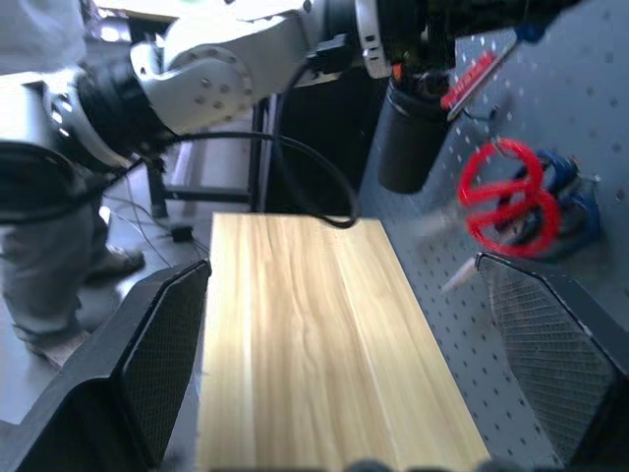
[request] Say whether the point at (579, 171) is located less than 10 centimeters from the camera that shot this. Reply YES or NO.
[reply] NO
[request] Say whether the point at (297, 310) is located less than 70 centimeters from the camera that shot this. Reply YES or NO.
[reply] YES
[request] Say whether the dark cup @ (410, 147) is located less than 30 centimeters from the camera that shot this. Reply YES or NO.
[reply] NO
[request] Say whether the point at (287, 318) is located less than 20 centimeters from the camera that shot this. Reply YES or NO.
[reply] NO
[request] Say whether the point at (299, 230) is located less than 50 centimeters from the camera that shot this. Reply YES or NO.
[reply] NO
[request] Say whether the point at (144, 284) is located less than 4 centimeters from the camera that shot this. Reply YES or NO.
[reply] NO
